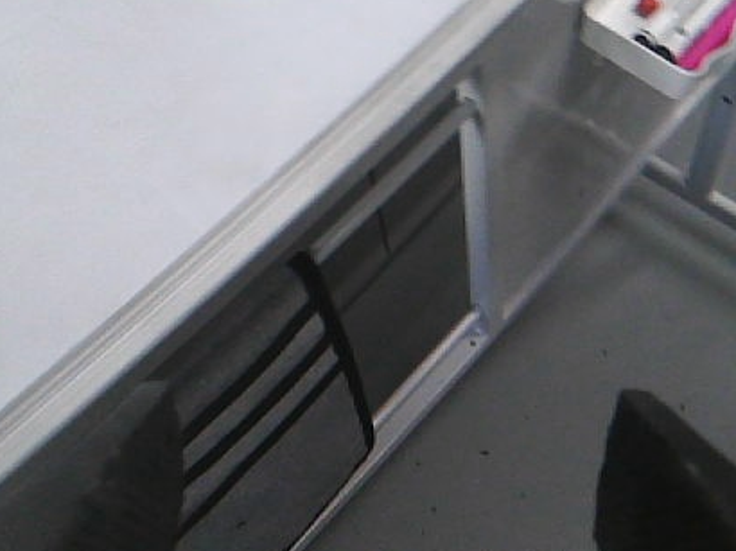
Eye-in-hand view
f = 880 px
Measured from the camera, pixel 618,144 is 75.8 cm away.
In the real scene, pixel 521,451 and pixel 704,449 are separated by 104.1 cm, point to point.
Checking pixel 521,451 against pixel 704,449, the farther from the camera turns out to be pixel 521,451.
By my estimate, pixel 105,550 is 9.0 cm from the camera.
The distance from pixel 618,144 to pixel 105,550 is 72.5 cm.
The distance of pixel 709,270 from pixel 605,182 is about 47.7 cm.
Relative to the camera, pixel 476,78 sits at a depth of 47.4 cm.
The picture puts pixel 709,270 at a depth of 119.5 cm.
